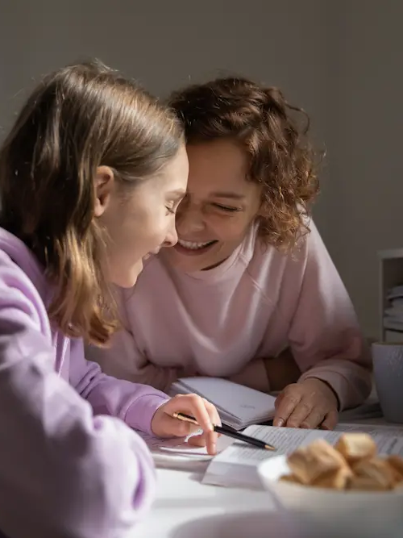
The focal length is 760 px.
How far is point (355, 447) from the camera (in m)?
0.637
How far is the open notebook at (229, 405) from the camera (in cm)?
116.3
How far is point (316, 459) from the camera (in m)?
0.604
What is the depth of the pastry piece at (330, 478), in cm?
58.9
